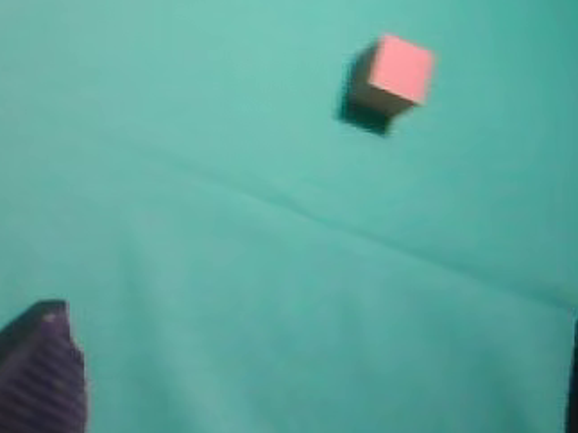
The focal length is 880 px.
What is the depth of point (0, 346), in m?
0.100
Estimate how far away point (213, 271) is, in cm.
40.8
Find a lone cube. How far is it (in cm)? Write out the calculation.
Pixel: (392, 74)
Edge pixels: (379, 112), (407, 42)
Size in the image = sqrt((407 - 379)**2 + (112 - 42)**2) = 75 px
Physical size ~ 4.0 cm
Depth = focal length * physical size / size in the image = 880 * 4.0 / 75 = 46.9 cm
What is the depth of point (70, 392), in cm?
11.1
